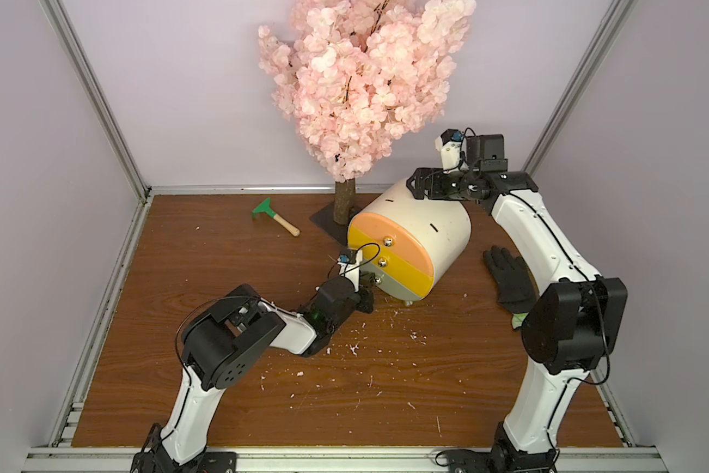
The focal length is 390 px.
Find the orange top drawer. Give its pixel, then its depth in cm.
(395, 236), 83.9 cm
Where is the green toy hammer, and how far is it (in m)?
(266, 205), 1.153 m
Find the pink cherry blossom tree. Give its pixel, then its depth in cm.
(367, 48), 66.8 cm
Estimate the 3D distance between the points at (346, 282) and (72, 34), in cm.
81.6
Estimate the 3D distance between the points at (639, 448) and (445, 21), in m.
0.93
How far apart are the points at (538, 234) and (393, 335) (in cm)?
45.2
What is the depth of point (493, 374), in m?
0.88
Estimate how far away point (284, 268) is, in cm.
105.2
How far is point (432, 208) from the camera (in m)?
0.87
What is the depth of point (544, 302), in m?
0.51
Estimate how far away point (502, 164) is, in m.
0.70
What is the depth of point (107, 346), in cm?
93.6
